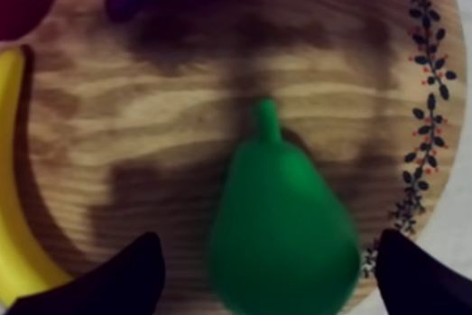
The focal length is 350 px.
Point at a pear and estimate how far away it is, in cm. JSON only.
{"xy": [283, 239], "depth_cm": 11.5}
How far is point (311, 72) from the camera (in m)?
0.154
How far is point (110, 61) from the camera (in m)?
0.135
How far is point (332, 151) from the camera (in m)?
0.162
